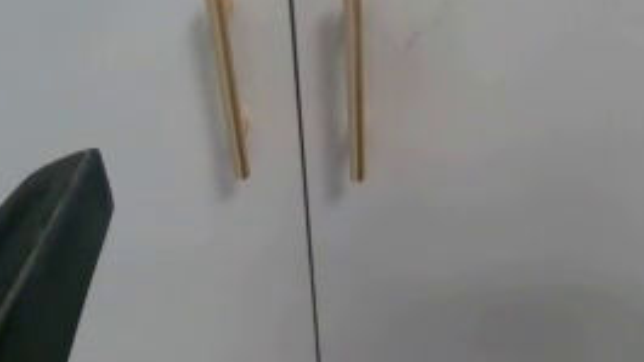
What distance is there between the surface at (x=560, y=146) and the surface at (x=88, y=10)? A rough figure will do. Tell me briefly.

Straight line: 333 millimetres.

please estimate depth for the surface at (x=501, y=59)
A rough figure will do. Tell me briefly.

Looks like 517 millimetres.

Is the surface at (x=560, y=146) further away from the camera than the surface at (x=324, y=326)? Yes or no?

No.

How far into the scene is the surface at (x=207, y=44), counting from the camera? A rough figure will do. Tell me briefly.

Depth: 517 millimetres.

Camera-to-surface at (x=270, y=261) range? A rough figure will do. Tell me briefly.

663 millimetres.

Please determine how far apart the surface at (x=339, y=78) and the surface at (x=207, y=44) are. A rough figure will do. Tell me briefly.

Best guess: 89 millimetres.

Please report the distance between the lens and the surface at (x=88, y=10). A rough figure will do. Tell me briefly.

503 millimetres or so.

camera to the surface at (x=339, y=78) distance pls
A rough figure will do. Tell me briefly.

Looks like 534 millimetres.

